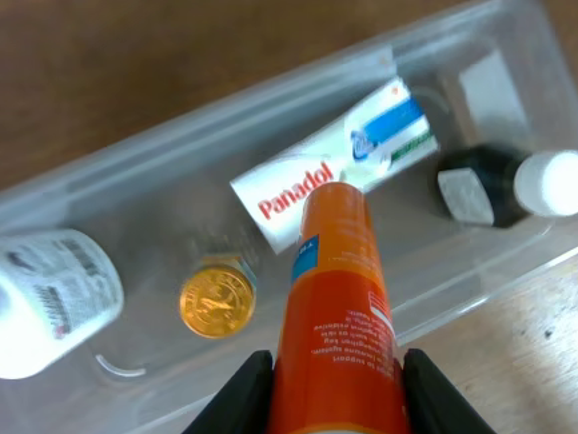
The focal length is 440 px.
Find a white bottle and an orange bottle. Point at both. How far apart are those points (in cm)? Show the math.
White bottle: pixel (30, 306), depth ≈ 18.5 cm
Orange bottle: pixel (335, 299), depth ≈ 9.5 cm
Gap across the image ≈ 13.5 cm
Depth gap = 18.5 - 9.5 = 9.0 cm
Distance = sqrt(gap across the image^2 + depth gap^2) = sqrt(13.5^2 + 9.0^2) = 16.2 cm
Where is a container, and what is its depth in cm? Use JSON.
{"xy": [542, 32], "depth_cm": 31.1}
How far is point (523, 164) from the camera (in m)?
0.206
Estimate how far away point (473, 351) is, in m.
0.316
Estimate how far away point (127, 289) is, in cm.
28.0
